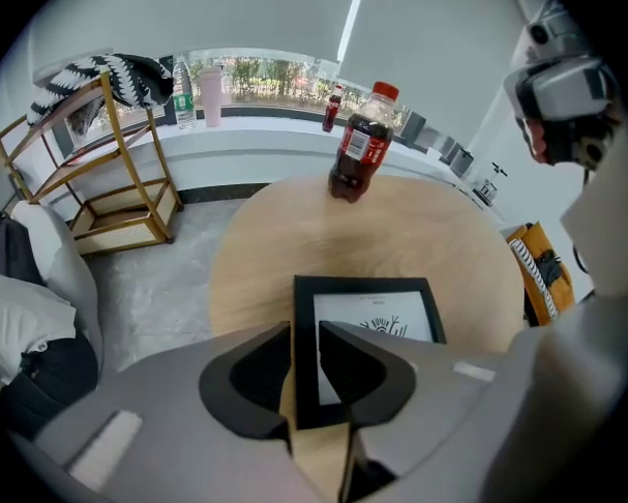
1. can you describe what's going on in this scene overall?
a gripper is reaching over a round light wood table in a bright room with a long low window. the table has a drink and a black-framed item with a white face on it, and there are more bottles along the windowsill. a wooden rack stands off to the left, and part of a robot arm shows at the upper right.
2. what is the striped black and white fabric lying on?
a wooden rack
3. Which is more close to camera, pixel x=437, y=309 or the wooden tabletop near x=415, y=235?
pixel x=437, y=309
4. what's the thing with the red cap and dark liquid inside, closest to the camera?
a bottle of cola
